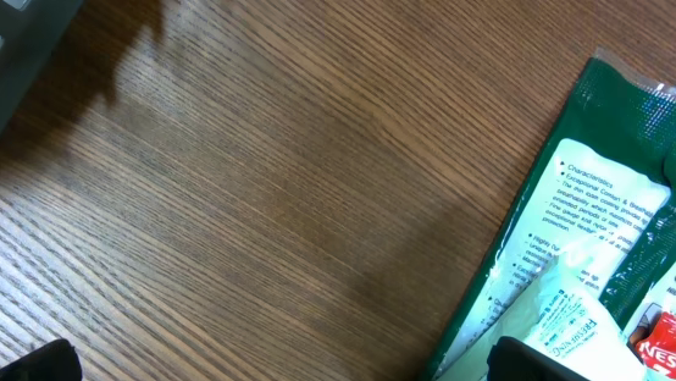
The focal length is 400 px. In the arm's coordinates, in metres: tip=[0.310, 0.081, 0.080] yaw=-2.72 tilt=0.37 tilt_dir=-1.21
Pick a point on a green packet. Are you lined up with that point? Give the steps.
Green packet: pixel (593, 195)
Spot straight below the gripper: (280, 275)
Gap right in the picture: about 0.139 m
Gap up in the picture: about 0.039 m
Picture right, in the arm's axes = (cos(yaw), sin(yaw)) = (cos(-2.72), sin(-2.72)) = (-0.912, -0.409)
Picture up, in the arm's axes = (-sin(yaw), cos(yaw)) = (0.409, -0.912)
Move = gap right * picture right + gap up * picture up = 0.139 * (-0.912, -0.409) + 0.039 * (0.409, -0.912) = (-0.111, -0.092) m
Target = tip + move = (0.310, 0.081) + (-0.111, -0.092) = (0.199, -0.011) m
Distance to move = sqrt((-0.111)^2 + (-0.092)^2) = 0.144 m
Lined up (within 0.02 m)? 0.144 >= 0.02, so no
